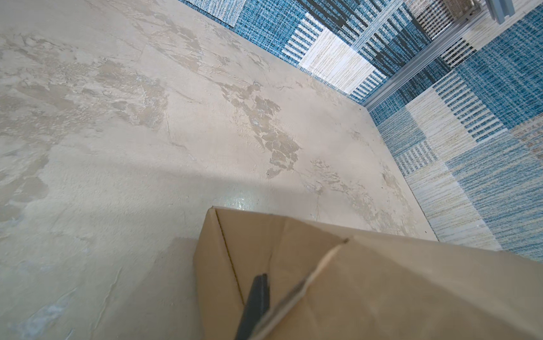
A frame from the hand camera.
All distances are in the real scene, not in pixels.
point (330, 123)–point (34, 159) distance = 0.505 m
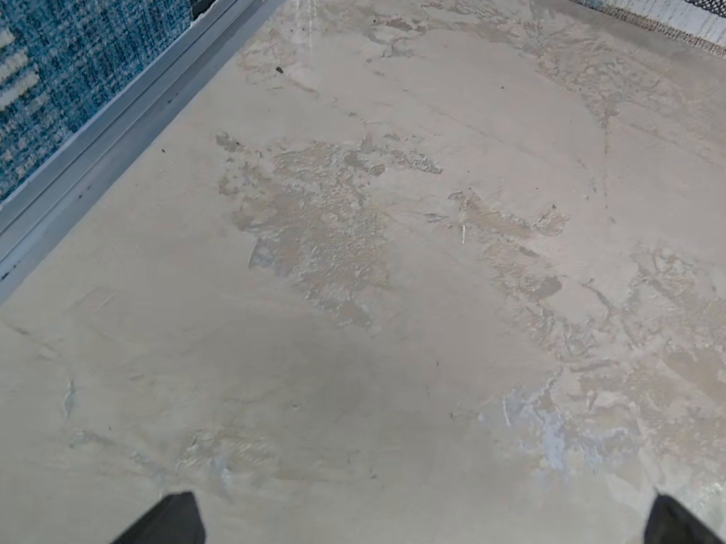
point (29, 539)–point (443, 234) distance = 0.215 m
